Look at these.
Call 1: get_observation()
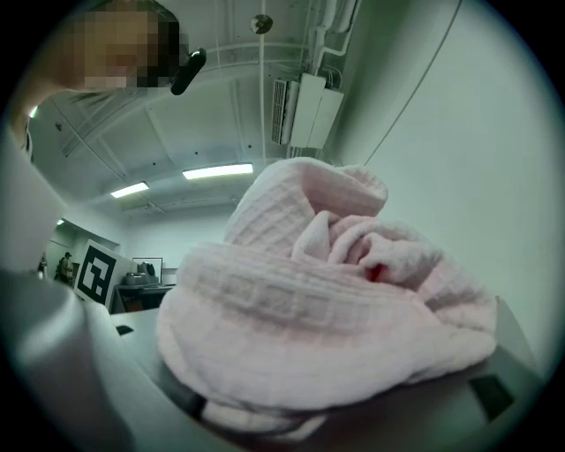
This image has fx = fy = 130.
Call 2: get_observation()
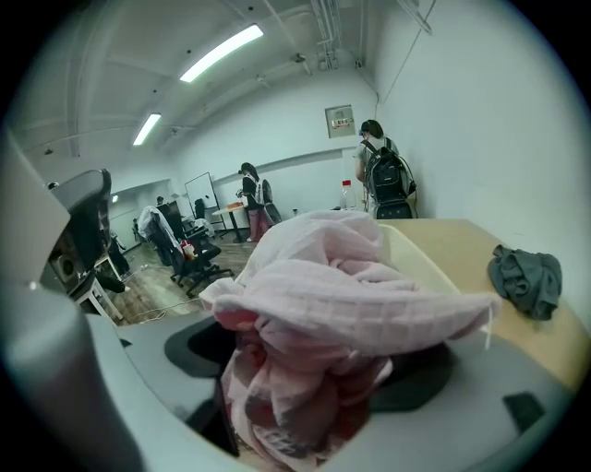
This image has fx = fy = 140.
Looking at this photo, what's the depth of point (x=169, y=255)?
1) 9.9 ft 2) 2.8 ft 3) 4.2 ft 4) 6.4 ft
3
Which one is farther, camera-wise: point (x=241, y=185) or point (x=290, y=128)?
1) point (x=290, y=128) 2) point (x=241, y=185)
2
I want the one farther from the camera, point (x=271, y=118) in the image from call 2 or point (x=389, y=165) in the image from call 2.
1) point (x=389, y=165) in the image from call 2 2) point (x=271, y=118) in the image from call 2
2
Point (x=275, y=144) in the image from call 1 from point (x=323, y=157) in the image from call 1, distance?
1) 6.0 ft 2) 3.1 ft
2
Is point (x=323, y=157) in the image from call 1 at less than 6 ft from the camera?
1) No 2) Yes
1
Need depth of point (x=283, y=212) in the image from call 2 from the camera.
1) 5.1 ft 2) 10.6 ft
2
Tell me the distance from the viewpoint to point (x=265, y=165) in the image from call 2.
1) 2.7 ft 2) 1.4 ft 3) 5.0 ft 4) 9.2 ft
4
